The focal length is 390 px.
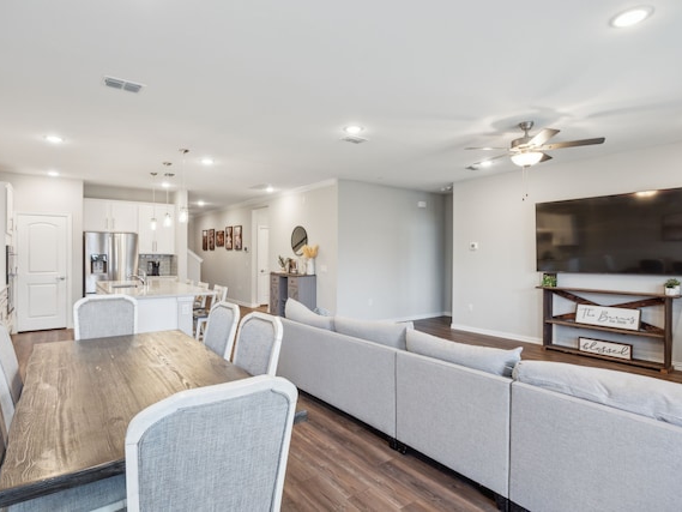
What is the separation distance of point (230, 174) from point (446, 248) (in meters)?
4.75

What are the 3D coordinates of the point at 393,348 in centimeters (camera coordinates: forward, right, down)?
(265, 35, 62)

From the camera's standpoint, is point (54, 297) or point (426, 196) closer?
point (54, 297)

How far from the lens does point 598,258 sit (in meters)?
5.25

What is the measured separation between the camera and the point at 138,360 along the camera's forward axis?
6.83ft

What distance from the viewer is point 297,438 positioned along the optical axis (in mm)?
2748

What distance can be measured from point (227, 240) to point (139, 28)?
8100 mm

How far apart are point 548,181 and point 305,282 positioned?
13.7 feet

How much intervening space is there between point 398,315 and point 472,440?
551 centimetres

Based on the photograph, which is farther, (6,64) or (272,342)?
(6,64)

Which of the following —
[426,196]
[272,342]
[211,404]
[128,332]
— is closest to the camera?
[211,404]

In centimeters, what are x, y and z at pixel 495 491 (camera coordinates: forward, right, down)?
(205, 80, 122)

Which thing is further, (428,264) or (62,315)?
(428,264)

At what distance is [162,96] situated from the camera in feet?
10.5

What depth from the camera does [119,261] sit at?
7.03 metres

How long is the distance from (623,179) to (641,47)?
3084 mm

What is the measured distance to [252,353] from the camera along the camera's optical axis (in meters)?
2.07

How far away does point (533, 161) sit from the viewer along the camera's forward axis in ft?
13.0

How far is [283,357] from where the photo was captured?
3655 millimetres

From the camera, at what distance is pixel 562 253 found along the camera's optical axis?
18.3ft

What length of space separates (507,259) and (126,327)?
5.49 meters

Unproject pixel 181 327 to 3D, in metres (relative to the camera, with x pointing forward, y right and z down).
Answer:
(4.50, -1.86, 0.84)

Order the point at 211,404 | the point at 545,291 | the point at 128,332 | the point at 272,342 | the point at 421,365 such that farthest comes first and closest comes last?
the point at 545,291 > the point at 128,332 > the point at 421,365 > the point at 272,342 > the point at 211,404
